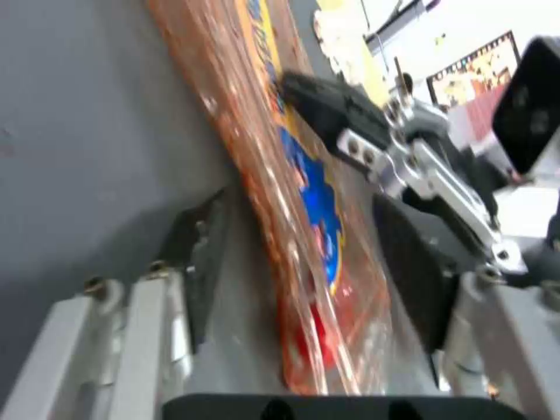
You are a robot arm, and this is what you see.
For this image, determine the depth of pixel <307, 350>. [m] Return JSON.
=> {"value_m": 0.121}
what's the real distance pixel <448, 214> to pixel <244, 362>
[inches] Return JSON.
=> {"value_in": 4.5}
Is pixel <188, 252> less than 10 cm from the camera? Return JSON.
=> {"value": true}
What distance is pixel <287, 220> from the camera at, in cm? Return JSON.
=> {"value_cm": 11.7}
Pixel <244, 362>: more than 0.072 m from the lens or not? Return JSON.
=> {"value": true}
